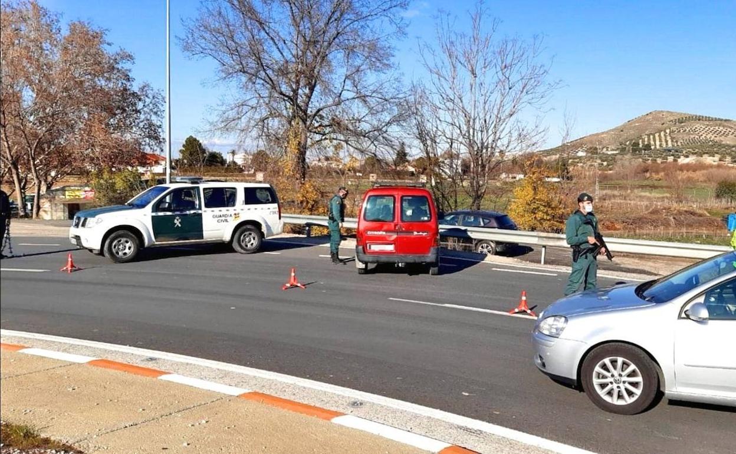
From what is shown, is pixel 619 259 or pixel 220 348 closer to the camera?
pixel 220 348

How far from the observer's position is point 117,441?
4.30 metres

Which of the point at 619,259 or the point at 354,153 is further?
the point at 354,153

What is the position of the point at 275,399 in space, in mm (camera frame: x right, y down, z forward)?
(-784, 1465, 5309)

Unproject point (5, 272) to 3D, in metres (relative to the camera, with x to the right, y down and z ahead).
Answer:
(-1.67, 0.21, 2.88)

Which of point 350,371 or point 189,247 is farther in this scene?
point 189,247

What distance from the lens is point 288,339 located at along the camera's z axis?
25.6ft

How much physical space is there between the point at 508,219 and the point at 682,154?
32.5 meters

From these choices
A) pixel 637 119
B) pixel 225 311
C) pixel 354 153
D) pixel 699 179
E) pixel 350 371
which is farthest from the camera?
pixel 637 119

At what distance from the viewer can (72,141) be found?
29.3 metres

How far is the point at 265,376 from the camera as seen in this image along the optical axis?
6.16 meters

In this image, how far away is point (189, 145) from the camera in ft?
111

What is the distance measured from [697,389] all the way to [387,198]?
8.33m

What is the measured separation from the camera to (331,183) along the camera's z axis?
2648 cm

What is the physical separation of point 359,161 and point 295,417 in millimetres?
23285

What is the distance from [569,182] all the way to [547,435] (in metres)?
22.7

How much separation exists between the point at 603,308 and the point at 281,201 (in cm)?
1955

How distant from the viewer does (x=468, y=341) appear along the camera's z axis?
7.84 m

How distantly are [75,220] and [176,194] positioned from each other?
2348mm

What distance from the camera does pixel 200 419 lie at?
15.7ft

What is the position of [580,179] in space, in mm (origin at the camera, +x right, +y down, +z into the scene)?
(9033, -2023, 26625)

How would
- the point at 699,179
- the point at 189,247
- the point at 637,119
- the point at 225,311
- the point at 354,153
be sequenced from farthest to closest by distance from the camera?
the point at 637,119, the point at 699,179, the point at 354,153, the point at 189,247, the point at 225,311

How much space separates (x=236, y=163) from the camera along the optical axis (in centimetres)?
3316
